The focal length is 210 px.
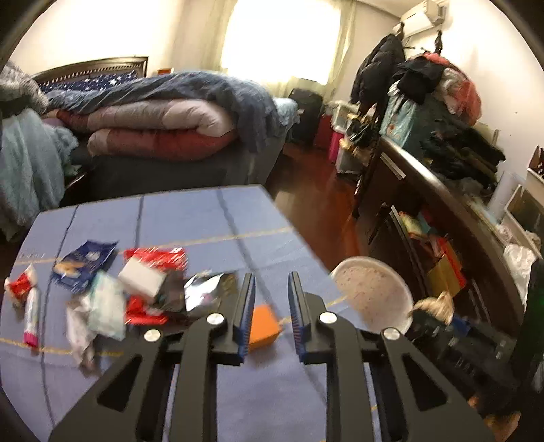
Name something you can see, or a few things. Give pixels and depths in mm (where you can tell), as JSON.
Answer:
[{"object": "blue table", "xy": [211, 218], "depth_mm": 363}, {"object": "red-white tube", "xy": [19, 284]}, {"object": "glue stick", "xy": [31, 315]}]

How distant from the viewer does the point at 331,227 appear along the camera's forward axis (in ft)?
4.356

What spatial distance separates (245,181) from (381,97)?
4.321 ft

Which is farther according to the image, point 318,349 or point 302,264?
point 302,264

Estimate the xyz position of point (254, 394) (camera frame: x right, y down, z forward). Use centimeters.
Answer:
(-1.8, 17.0, 15.9)

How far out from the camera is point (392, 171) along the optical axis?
955 mm

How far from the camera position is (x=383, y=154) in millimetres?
1104

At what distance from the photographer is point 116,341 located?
15.9 centimetres

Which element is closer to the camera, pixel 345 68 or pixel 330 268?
pixel 330 268

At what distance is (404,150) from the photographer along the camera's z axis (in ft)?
2.786

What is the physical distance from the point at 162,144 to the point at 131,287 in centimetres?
42.8

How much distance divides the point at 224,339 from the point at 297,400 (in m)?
0.171

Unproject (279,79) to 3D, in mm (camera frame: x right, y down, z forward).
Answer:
(100, -2052, 2406)

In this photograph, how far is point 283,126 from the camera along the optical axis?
1.156m

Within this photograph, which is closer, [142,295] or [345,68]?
[142,295]

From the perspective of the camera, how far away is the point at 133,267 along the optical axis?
200 mm

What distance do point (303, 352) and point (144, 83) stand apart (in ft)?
2.353

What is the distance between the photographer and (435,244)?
0.703 meters
